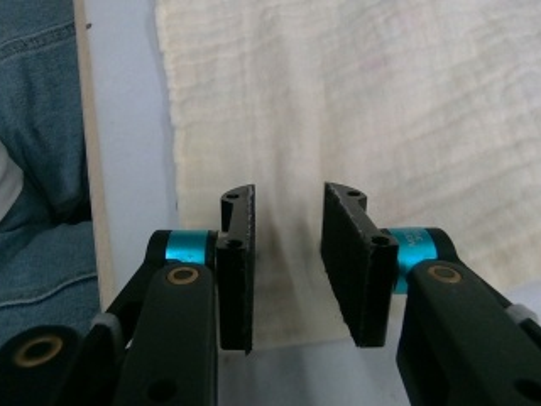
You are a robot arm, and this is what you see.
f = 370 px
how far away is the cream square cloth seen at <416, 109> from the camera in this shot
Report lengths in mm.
~129 millimetres
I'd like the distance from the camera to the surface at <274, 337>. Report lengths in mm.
~101 millimetres
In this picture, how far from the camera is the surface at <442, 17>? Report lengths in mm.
~146 millimetres
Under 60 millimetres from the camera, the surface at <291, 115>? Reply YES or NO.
NO
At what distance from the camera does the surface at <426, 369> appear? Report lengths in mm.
~64 millimetres
